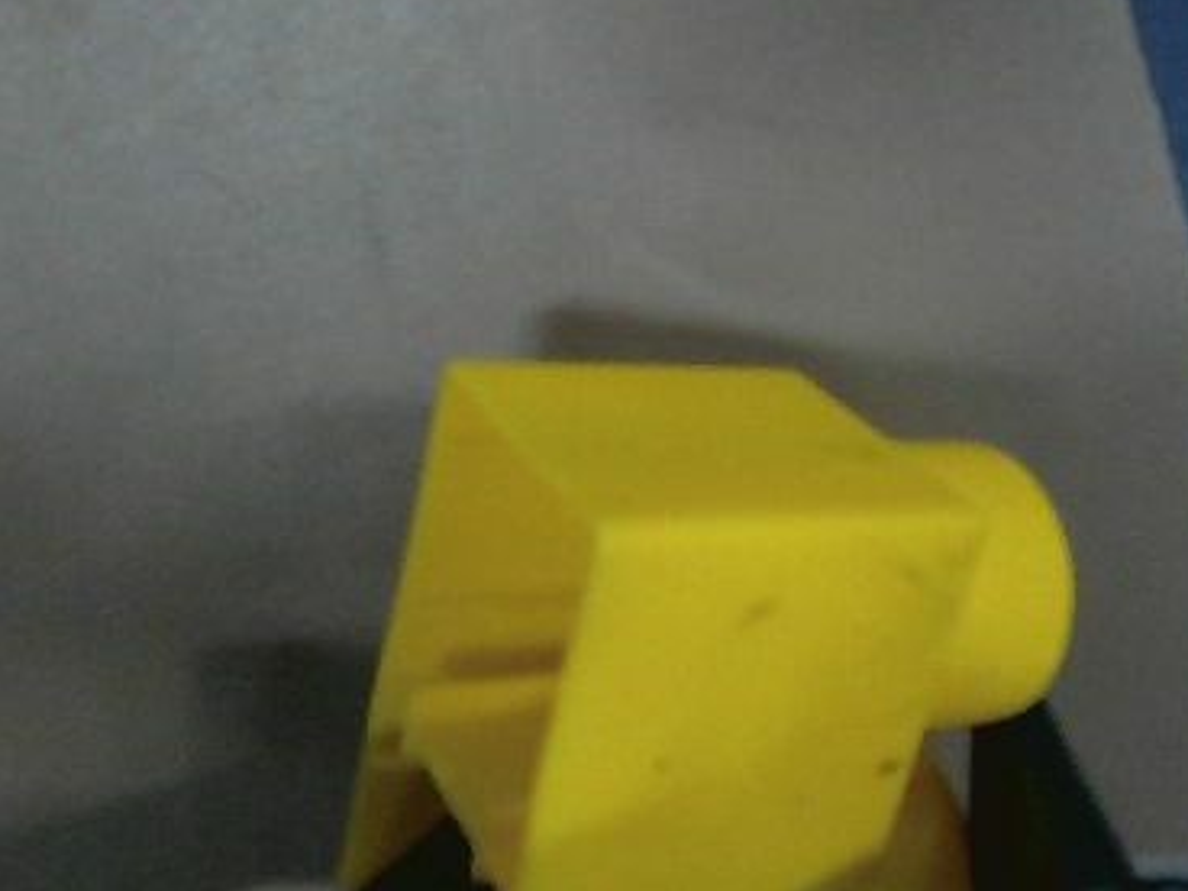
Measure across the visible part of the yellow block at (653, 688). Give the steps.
Actual size ~ 4.7 cm
Endpoints: (389, 630), (925, 748)
Size in the image = sqrt((925 - 389)**2 + (748 - 630)**2) = 549 px
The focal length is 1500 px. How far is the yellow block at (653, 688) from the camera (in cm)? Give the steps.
Depth = focal length * actual size / size in the image = 1500 * 4.7 / 549 = 12.8 cm
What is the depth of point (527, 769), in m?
0.119
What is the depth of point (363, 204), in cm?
15.5
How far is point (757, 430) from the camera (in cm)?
13.6
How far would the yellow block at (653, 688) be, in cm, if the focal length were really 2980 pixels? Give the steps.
Depth = focal length * actual size / size in the image = 2980 * 4.7 / 549 = 25.5 cm
